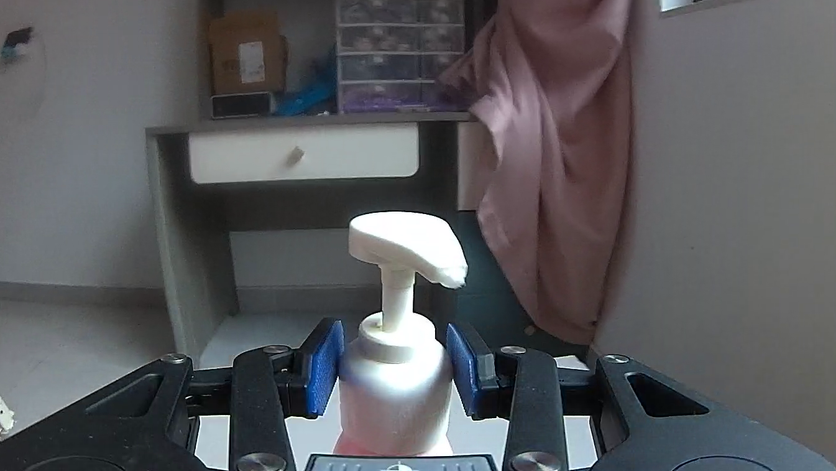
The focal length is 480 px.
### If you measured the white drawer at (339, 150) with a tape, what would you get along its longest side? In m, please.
0.632 m.

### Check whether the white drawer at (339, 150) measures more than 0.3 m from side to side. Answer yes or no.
No.

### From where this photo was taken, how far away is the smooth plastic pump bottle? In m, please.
0.103 m.

